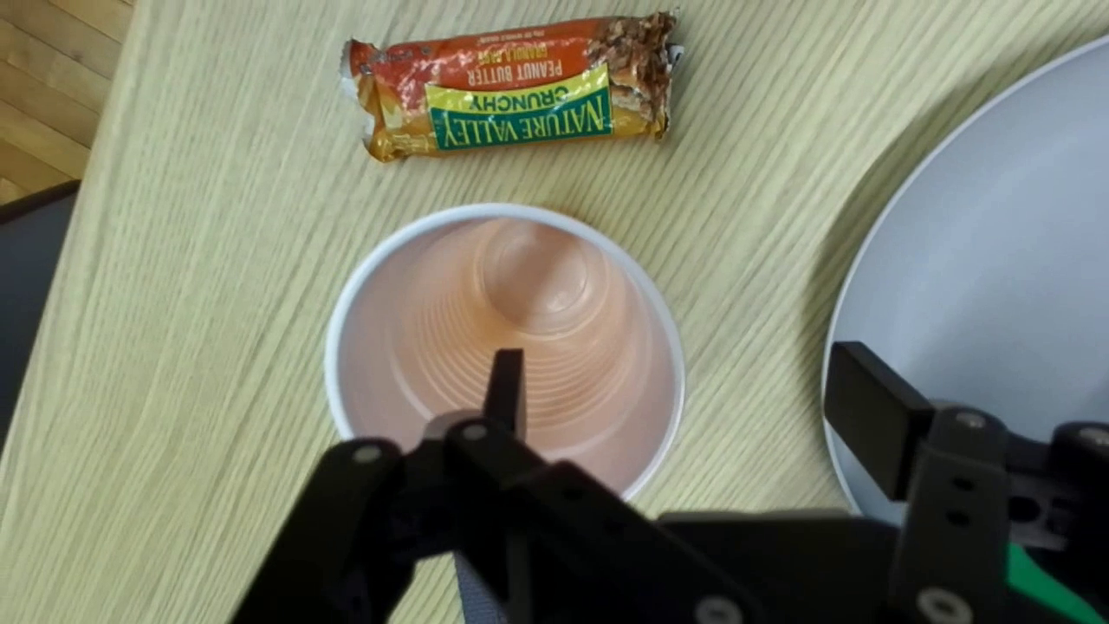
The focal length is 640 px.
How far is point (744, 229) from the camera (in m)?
0.265
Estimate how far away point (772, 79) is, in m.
0.248
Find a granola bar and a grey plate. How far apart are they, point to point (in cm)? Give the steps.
Granola bar: pixel (520, 87), depth ≈ 23.2 cm
Grey plate: pixel (979, 286), depth ≈ 26.2 cm
Gap in the image plane ≈ 20.1 cm
Depth gap = 26.2 − 23.2 = 3.0 cm
Straight-line distance = √(gap in the image plane² + depth gap²) = √(20.1² + 3.0²) = 20.3 cm
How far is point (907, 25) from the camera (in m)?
0.240
